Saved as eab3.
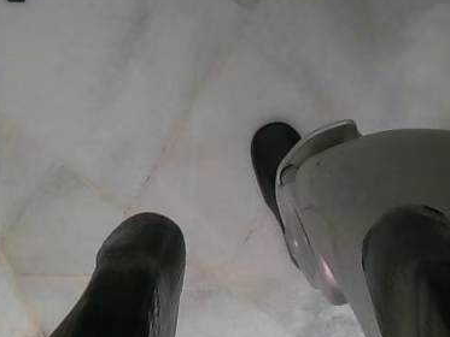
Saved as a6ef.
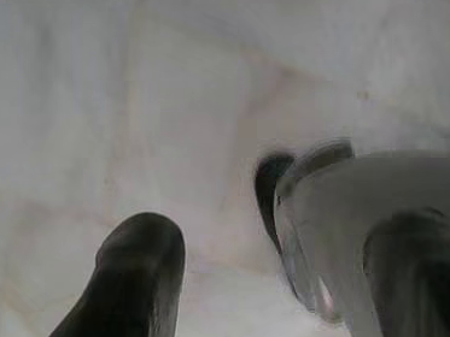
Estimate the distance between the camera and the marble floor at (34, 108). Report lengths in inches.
22.8
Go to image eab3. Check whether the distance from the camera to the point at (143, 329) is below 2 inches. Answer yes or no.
no
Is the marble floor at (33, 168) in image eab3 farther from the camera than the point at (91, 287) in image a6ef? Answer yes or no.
yes
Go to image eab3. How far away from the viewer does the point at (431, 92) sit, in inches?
22.4
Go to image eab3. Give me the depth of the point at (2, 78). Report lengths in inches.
23.3
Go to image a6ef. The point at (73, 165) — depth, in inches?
23.0
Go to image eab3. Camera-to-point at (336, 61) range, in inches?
22.6
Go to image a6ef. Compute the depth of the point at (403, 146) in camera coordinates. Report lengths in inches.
22.0
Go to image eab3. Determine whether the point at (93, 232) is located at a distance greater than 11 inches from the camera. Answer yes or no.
yes
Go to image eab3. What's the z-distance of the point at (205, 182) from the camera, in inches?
23.3
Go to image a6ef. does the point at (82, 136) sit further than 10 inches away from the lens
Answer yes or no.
yes
